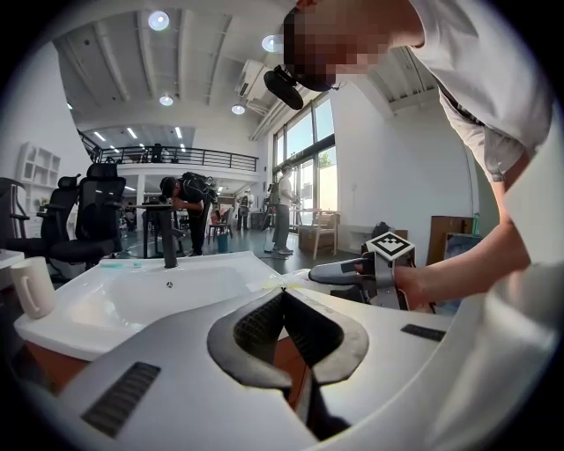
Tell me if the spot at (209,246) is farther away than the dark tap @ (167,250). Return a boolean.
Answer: True
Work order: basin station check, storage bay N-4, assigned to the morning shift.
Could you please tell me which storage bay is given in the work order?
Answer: Storage bay N-4
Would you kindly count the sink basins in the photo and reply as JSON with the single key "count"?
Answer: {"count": 1}
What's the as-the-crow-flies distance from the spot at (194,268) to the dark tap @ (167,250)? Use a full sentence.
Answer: The dark tap @ (167,250) lies at a distance from the spot at (194,268) of about 0.10 metres.
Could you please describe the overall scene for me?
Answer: This is a bright, high-ceilinged indoor space with large windows and an upper level behind a railing. In the foreground, dark gripper jaws are in front of a white basin, and a person in a white top leans in from the right. Black office chairs and other people can be seen further back.
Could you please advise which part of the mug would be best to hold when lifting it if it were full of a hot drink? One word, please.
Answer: Handle
